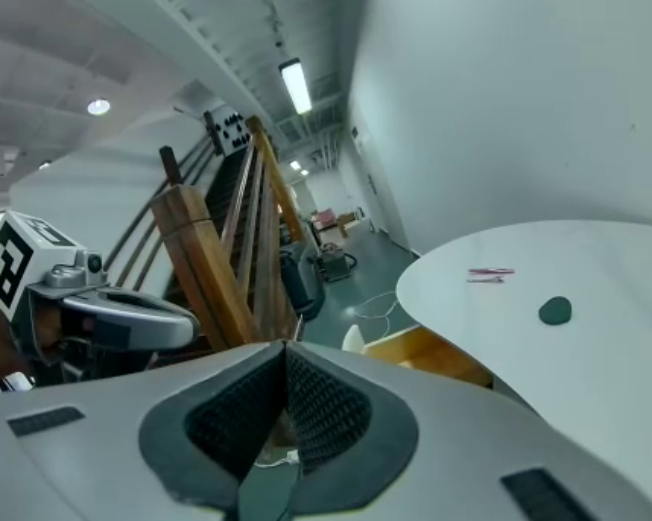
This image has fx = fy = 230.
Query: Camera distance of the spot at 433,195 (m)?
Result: roughly 1.584 m
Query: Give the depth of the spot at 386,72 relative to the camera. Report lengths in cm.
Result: roughly 130.8 cm
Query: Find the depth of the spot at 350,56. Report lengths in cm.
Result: roughly 174.5 cm
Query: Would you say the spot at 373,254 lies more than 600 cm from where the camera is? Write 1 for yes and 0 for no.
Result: 0
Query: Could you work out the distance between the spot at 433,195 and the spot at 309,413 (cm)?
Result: roughly 177.6 cm
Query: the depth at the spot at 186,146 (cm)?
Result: roughly 326.9 cm
